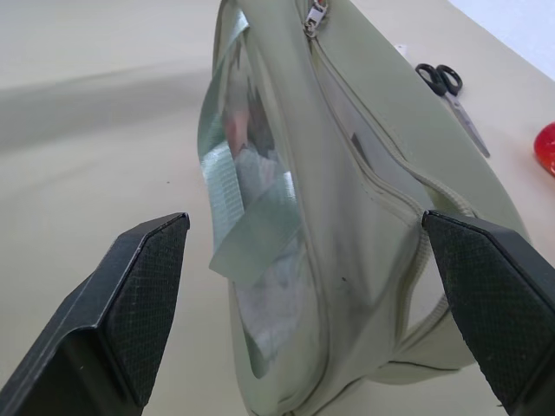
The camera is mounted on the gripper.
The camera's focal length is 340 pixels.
1. Taking the spot at (496, 308) as the closer one, how much farther is the spot at (227, 152)?
A: 15 cm
B: 9 cm
A
2. Find the distance between the spot at (223, 21) and the camera.
A: 19 cm
B: 29 cm
A
3. Give the 3D distance separating the spot at (496, 308) and the spot at (386, 209). Roughly is fine.
4 cm
4. Need depth of the spot at (386, 209) from the camera.
A: 50 cm
B: 30 cm
C: 10 cm
D: 18 cm
C
5. Distance, the spot at (165, 217) to the spot at (223, 21)?
A: 8 cm
B: 15 cm
B
6. What is the depth value of the spot at (144, 243)?
A: 7 cm
B: 4 cm
C: 5 cm
A
